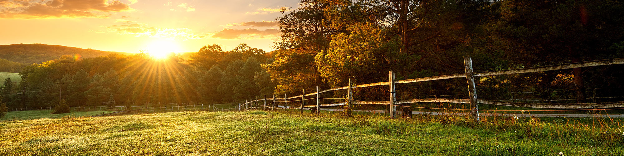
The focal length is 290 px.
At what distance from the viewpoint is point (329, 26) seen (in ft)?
68.1

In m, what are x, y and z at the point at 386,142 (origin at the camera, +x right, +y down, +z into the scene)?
(1.35, 1.17, 5.23)

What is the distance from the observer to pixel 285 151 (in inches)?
187

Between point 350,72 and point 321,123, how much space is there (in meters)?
5.42

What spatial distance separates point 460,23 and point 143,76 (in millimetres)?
77644

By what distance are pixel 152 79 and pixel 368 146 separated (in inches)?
3181

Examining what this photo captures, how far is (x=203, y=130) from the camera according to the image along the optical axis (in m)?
7.22

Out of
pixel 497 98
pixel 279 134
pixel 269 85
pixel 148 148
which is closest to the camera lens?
pixel 148 148

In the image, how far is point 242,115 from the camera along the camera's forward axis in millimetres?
12641

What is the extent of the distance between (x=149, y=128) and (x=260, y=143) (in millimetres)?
4578

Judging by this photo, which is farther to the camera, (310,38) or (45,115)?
(45,115)

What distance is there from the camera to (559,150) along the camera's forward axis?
4051 millimetres

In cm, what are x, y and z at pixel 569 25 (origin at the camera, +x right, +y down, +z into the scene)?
(1308, -266, 1459)

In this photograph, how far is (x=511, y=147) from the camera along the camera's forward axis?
4277mm

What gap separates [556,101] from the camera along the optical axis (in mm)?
20172

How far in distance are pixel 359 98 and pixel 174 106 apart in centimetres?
5294

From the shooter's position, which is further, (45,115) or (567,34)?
(45,115)

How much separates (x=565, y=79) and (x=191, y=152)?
21.2 m

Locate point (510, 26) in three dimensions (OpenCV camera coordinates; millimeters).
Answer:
(11063, -2872, 15969)

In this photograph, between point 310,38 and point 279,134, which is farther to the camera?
point 310,38

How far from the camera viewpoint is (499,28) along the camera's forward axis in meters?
16.6

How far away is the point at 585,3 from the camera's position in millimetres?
14367

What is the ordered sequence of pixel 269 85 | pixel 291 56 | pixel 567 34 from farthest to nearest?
pixel 269 85 → pixel 291 56 → pixel 567 34
